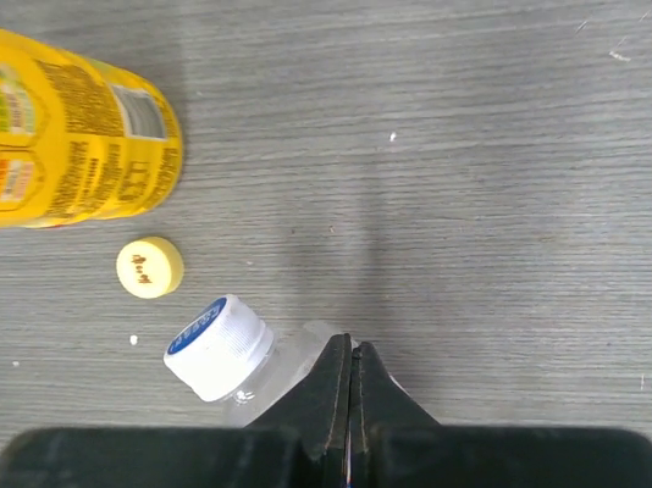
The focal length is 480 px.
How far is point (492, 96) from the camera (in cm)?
20.0
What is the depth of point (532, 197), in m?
0.207
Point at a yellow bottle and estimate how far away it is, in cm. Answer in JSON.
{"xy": [73, 139], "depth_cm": 15.7}
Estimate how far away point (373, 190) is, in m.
0.218
